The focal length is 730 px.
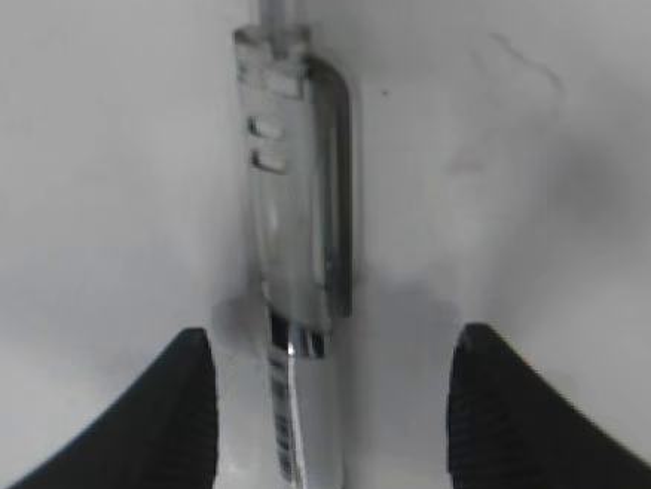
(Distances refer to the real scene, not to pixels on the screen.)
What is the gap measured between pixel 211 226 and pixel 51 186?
2.6cm

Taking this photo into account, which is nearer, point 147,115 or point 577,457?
point 577,457

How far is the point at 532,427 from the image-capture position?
8.7 cm

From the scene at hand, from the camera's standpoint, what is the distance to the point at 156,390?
0.320ft

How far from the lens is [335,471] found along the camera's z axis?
131 mm

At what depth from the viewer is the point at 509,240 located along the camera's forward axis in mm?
117

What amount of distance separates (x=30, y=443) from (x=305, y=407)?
0.057 meters

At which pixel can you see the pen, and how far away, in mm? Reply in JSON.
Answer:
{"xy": [302, 312], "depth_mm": 115}

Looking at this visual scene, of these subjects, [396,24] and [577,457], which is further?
[396,24]

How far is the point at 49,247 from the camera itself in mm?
121

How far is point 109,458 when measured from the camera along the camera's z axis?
8.3 cm

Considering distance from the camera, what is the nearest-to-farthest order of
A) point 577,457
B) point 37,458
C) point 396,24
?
1. point 577,457
2. point 396,24
3. point 37,458

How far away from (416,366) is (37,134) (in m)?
0.074

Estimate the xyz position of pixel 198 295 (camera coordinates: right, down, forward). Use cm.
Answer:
(-2.1, 0.8, 12.5)

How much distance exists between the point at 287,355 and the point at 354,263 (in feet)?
0.060

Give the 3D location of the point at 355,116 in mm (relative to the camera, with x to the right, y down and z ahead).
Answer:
(5, -19, 108)

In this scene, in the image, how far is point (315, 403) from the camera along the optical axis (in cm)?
12.3

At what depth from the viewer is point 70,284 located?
12.5cm
